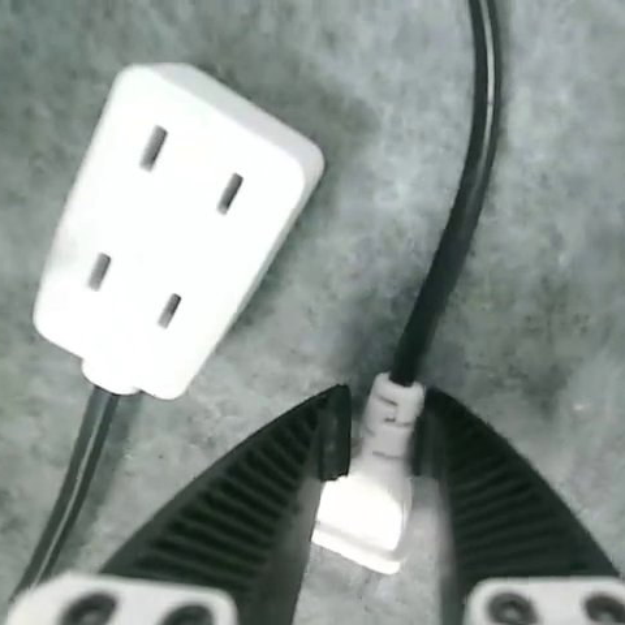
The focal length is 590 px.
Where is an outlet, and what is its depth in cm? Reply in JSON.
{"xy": [167, 223], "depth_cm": 10.0}
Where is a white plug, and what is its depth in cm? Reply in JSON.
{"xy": [360, 514], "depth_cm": 12.5}
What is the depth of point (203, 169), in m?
0.096
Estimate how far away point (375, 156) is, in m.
0.111
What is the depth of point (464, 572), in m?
0.082
